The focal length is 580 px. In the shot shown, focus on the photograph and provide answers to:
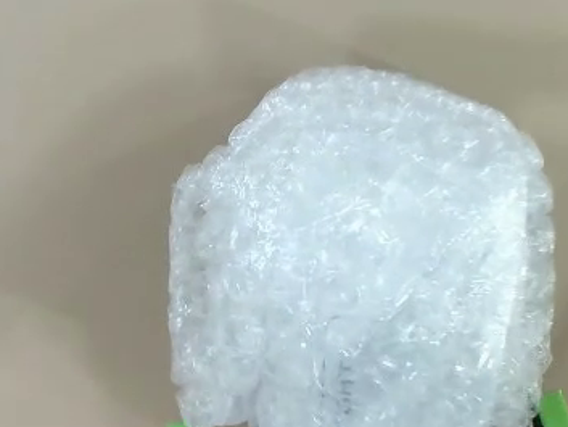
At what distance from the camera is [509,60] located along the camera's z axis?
0.168m

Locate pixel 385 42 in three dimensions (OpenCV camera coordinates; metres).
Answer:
(0.030, -0.053, 0.172)

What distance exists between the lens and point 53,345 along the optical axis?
208mm

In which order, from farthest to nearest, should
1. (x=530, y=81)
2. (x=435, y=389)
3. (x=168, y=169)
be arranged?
(x=168, y=169) → (x=530, y=81) → (x=435, y=389)

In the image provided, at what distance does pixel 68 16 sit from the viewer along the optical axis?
184 mm

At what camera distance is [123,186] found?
0.630ft

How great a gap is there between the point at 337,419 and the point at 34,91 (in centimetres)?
15.1

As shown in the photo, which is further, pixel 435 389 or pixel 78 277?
pixel 78 277

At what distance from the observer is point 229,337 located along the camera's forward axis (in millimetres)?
115

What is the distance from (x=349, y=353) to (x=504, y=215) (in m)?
0.041

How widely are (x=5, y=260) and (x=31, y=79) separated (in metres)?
0.067

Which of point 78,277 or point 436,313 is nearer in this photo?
point 436,313

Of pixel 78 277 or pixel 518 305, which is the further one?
pixel 78 277

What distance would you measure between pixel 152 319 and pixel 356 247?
112 millimetres

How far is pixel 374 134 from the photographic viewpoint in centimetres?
11.7

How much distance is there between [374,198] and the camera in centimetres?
11.2

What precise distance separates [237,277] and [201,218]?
0.049 ft

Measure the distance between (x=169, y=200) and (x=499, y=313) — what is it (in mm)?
117

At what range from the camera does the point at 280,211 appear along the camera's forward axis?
11.5 cm

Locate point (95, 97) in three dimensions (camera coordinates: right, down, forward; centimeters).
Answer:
(-6.3, -3.9, 18.7)

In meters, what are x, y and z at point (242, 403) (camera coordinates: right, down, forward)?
(-0.009, 0.038, 0.114)

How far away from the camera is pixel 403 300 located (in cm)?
10.9

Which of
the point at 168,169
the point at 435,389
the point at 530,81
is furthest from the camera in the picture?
the point at 168,169
